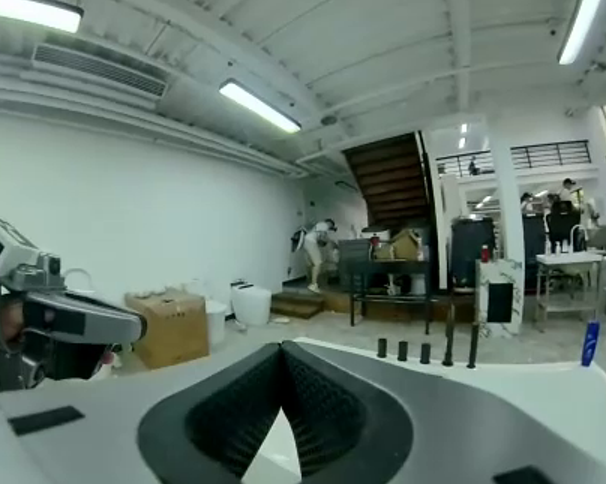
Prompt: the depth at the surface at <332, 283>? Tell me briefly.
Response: Depth: 433 centimetres.

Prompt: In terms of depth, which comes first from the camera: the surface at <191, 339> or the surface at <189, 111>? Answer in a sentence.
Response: The nearer one is the surface at <191, 339>.

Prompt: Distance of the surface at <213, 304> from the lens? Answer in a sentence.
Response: It's roughly 260 centimetres from the lens.

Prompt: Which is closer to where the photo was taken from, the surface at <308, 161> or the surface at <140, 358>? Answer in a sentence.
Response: That would be the surface at <140, 358>.

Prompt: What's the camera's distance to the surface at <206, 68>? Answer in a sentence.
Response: It's 181 centimetres away.

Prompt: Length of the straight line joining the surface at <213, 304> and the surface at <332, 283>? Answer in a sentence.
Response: They're about 239 centimetres apart.

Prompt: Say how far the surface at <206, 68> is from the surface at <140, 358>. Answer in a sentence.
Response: It's about 313 centimetres.

